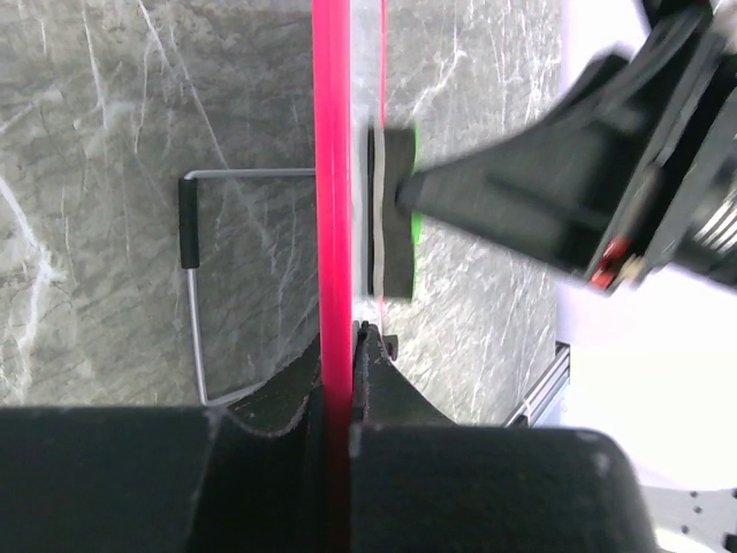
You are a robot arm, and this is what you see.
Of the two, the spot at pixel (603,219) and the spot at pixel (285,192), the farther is the spot at pixel (285,192).
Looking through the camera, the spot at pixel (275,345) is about 332 mm away.
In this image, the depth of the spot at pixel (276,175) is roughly 305 mm.
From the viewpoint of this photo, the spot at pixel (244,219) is 294 mm away.
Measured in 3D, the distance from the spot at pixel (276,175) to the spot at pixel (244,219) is 38 mm.
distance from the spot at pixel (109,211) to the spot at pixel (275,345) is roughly 145 mm
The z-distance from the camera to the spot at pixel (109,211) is 235 mm.
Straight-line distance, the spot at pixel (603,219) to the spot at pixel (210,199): 215 mm.
